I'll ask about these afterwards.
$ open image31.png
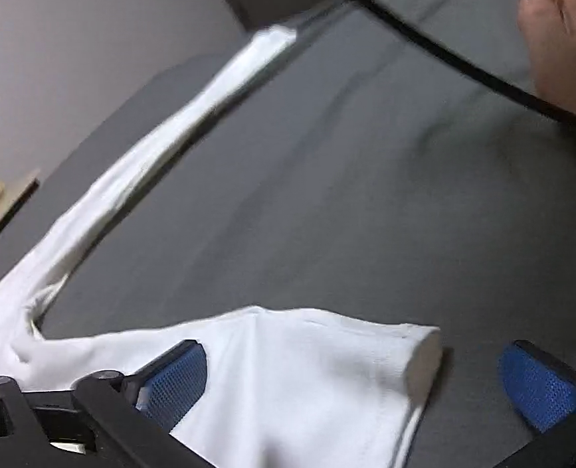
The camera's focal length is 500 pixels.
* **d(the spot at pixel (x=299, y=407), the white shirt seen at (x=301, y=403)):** 0.2 centimeters
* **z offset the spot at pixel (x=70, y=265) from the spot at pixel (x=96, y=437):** 32.6 centimeters
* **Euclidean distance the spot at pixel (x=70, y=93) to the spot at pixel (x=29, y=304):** 195.7 centimeters
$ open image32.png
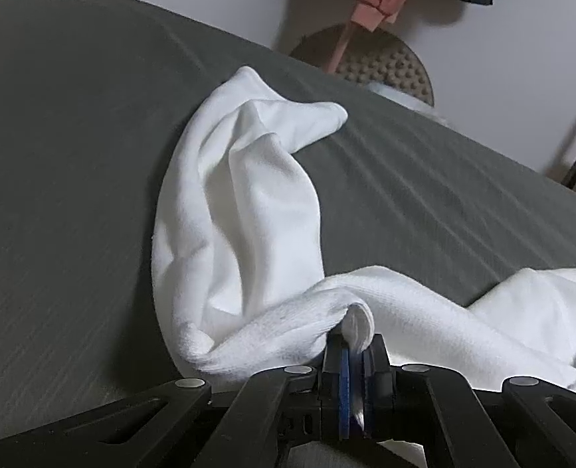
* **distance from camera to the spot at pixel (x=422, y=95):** 157.4 centimeters
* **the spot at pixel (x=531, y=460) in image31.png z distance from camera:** 6.6 centimeters
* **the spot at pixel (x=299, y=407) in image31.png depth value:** 18.5 centimeters
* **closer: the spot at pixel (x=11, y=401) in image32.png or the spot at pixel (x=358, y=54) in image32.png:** the spot at pixel (x=11, y=401) in image32.png
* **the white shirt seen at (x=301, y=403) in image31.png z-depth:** 18.6 centimeters
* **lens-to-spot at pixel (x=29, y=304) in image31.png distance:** 38.3 centimeters
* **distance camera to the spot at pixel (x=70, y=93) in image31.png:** 205.0 centimeters
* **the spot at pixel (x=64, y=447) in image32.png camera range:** 7.2 centimeters
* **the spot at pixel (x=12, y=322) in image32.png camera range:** 15.1 centimeters
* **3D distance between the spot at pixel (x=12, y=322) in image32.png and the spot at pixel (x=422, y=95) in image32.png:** 159.6 centimeters
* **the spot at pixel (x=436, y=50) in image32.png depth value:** 153.0 centimeters
